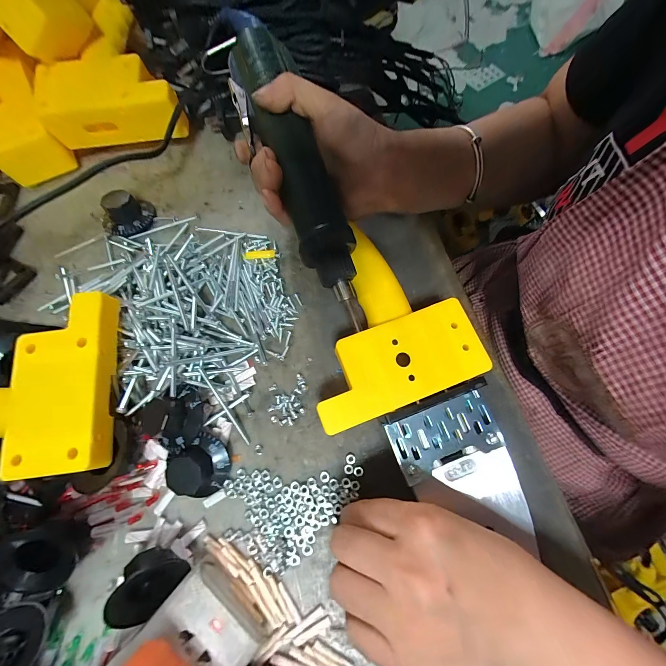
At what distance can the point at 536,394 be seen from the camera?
0.323 m

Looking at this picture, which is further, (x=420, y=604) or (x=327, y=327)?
(x=327, y=327)

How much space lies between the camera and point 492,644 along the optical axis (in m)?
0.140

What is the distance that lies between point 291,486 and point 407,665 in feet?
0.397

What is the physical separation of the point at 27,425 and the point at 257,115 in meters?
0.268

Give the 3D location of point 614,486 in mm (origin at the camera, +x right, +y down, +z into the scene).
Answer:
(284, 155, 310)

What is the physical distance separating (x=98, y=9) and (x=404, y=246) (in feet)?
1.238

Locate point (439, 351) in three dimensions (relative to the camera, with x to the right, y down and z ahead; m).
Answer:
(0.076, 0.013, 0.220)

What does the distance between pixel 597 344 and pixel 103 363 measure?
1.127 ft

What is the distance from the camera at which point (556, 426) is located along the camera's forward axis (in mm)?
313

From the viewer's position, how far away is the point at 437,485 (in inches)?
8.42

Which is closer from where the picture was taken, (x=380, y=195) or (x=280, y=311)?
(x=380, y=195)

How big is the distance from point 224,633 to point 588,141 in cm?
49.7

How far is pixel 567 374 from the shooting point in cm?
25.1

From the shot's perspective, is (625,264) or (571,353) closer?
(625,264)

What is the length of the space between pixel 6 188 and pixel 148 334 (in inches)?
10.41

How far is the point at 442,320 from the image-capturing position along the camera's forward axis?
0.740ft

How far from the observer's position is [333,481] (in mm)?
232

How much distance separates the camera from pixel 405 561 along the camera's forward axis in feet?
0.482

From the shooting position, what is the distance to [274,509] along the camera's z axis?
22.7cm

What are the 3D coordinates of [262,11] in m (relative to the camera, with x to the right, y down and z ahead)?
(-0.070, -0.318, 0.304)

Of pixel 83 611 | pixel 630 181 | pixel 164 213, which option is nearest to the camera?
pixel 630 181

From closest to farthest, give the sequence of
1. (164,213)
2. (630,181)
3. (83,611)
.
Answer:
1. (630,181)
2. (83,611)
3. (164,213)
